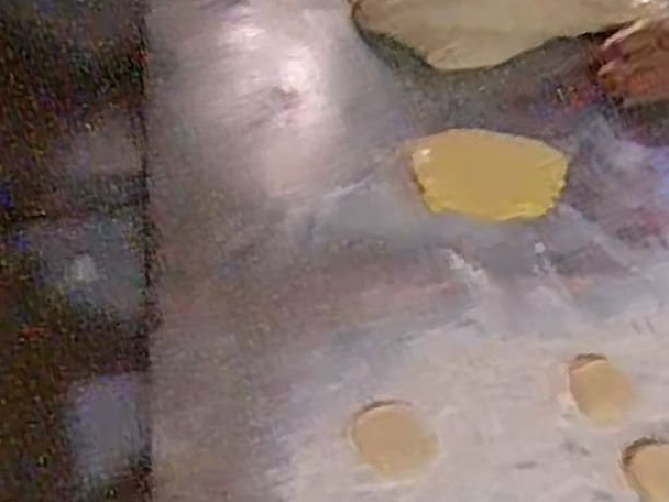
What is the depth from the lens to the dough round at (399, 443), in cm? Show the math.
Opposite edges: (351, 437), (436, 437)
Real span across the line of sight ~ 5.8 cm
Apparent span = 436 - 351 = 85 px
Focal length ~ 880 px
Distance = focal length * real span / apparent span = 880 * 5.8 / 85 = 60.0 cm
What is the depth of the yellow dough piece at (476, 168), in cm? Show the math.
Opposite edges: (405, 153), (566, 176)
Real span across the line of sight ~ 14.1 cm
Apparent span = sqrt((566 - 405)**2 + (176 - 153)**2) = 163 px
Distance = focal length * real span / apparent span = 880 * 14.1 / 163 = 76.1 cm
